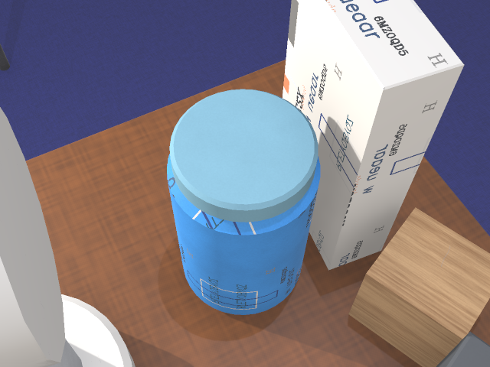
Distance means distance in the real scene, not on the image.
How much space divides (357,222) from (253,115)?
98 millimetres

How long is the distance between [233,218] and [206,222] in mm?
16

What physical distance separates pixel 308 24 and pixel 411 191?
17.8 centimetres

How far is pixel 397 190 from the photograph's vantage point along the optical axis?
34.1cm

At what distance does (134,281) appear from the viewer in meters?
0.398

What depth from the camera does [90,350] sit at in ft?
1.112

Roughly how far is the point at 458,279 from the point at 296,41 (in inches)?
6.06

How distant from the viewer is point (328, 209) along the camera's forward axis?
365 millimetres

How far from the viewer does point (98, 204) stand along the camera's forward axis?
428 mm

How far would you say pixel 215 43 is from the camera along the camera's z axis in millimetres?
1688

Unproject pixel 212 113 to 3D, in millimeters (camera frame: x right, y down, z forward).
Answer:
(-16, -34, 303)

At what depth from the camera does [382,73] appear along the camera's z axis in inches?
10.08

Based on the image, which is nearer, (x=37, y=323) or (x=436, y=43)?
(x=37, y=323)

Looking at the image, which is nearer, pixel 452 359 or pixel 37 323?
pixel 37 323

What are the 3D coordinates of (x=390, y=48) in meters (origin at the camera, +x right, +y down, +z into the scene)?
(0.062, -0.057, 0.264)

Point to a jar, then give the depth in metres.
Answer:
(243,197), 0.278 metres

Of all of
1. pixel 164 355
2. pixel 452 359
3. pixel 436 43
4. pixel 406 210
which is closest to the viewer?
pixel 436 43

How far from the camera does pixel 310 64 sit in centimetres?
31.9
